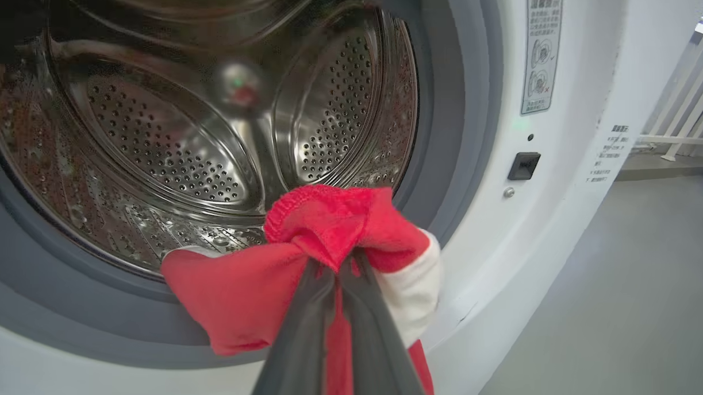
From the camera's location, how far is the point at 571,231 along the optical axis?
251 mm

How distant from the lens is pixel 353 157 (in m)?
0.555

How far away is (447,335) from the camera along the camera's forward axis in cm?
27.5

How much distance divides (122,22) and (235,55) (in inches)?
5.90

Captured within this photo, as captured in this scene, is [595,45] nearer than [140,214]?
Yes

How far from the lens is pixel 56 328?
0.523ft

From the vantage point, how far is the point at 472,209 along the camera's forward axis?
223 millimetres

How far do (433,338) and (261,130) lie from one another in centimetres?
38.7

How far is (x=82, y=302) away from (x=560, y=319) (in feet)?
2.871

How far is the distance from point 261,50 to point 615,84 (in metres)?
0.406

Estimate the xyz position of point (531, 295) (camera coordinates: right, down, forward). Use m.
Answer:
(0.184, 0.100, 0.291)

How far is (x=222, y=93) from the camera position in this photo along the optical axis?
426 millimetres

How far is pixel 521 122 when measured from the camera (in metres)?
0.192

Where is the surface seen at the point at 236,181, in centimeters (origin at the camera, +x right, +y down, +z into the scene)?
(-21.0, -2.9, 50.9)

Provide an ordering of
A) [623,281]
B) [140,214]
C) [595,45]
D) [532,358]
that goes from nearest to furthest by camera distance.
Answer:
[595,45]
[140,214]
[532,358]
[623,281]

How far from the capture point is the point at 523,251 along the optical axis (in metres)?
0.248

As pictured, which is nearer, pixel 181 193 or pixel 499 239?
pixel 499 239

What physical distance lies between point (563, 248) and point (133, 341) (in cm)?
35.7

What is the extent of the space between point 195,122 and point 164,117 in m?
0.047

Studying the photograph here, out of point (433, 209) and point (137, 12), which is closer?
point (433, 209)

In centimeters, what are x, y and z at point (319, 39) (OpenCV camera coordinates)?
(-4.9, -24.3, 42.4)

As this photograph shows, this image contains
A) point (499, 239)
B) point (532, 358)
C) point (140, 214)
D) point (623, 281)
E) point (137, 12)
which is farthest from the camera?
point (623, 281)

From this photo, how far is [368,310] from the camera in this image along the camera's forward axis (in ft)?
0.223
